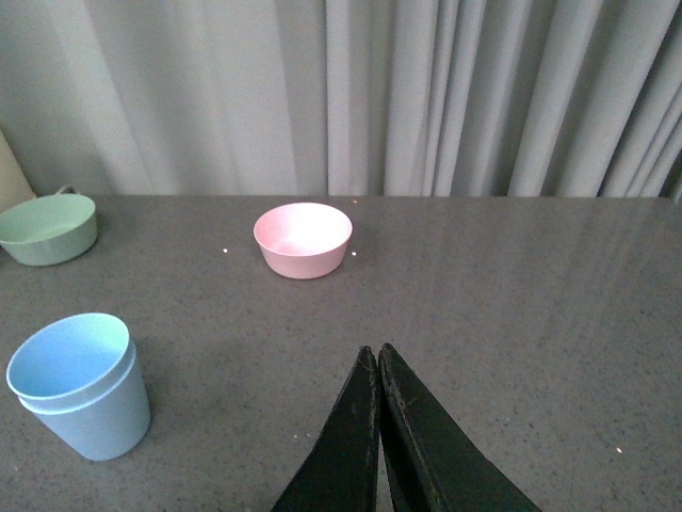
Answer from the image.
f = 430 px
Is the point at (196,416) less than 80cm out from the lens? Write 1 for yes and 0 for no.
1
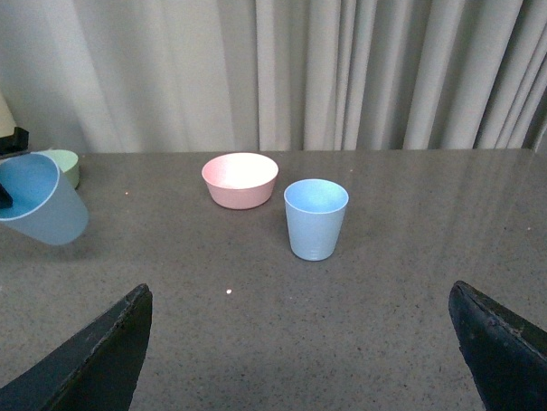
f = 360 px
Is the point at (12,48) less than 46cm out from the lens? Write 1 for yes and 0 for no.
0
